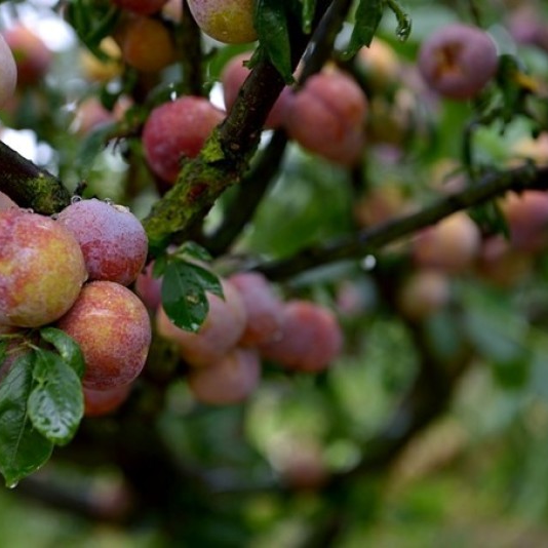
Operator: Report the depth value at the cluster of plums seen at 52,285.
Robot: 485 mm or so.
Operator: Report the depth value at the blushing plum seen at 23,268.
Robot: 481 mm or so.
Operator: Report the depth value at the narrow leaf seen at 16,426.
Robot: 484 mm or so.
Operator: Report the depth value at the spot at 188,299.
Robot: 552 mm or so.
Operator: Report the depth value at the spot at 56,306.
Robot: 489 mm or so.
Operator: Report the depth value at the spot at 137,317.
Robot: 496 mm or so.
Operator: How far does the spot at 216,325 lie from the point of view of this shot?
Robot: Around 642 mm.
